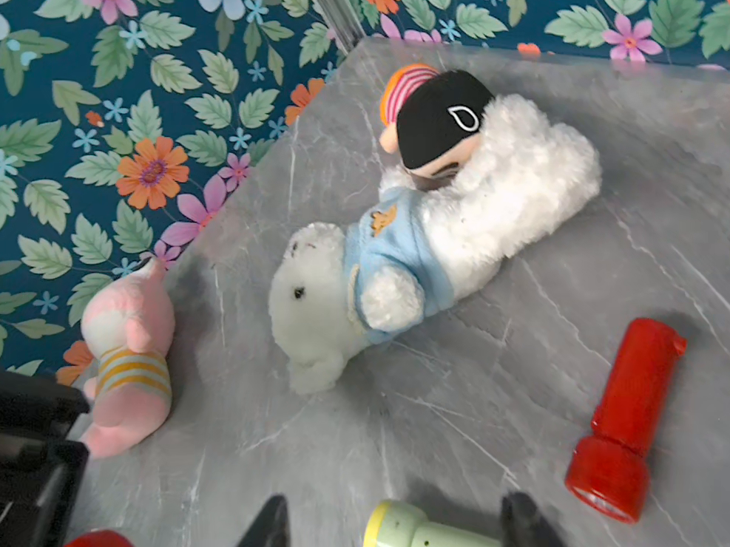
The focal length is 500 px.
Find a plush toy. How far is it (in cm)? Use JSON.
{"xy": [391, 247], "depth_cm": 39.8}
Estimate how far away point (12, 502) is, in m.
0.20
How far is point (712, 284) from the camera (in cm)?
37.2
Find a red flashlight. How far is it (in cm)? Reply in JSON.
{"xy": [608, 475], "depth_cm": 29.9}
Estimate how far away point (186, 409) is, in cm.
53.7
